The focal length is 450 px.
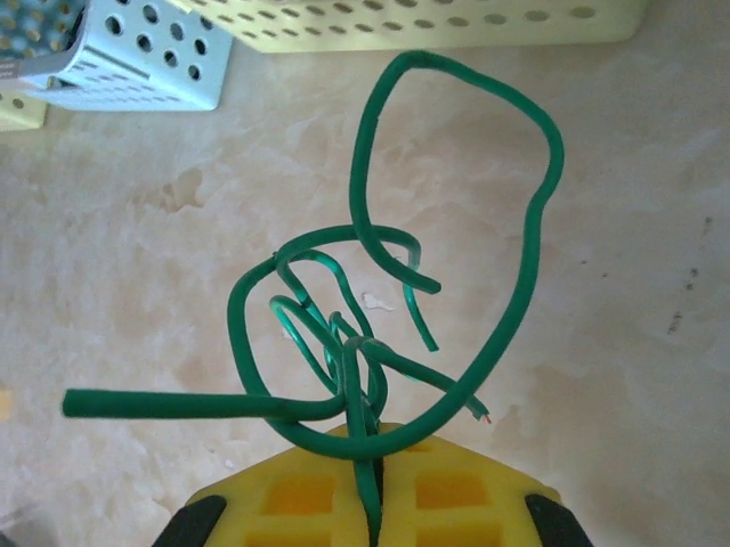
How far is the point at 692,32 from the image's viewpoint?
147 millimetres

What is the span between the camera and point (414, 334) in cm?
19.1

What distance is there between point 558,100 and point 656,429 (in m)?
0.120

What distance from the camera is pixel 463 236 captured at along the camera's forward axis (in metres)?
0.183

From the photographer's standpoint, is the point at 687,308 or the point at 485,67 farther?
the point at 485,67

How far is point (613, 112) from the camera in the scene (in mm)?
158

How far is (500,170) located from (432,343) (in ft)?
0.244

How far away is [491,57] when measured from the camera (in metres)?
0.184

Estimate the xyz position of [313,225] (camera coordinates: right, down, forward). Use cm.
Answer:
(-2.6, -2.7, 22.6)

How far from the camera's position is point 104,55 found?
0.688ft

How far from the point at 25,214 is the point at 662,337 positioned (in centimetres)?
49.5

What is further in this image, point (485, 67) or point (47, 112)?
point (47, 112)

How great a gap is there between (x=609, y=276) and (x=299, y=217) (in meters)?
0.145

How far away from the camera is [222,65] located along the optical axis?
26.7 centimetres

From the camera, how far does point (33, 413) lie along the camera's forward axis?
14.33 inches

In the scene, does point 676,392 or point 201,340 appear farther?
point 201,340

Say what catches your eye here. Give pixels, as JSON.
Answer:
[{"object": "green cables", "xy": [171, 402]}]

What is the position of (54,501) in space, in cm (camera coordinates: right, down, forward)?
(-23.3, 16.8, 33.3)
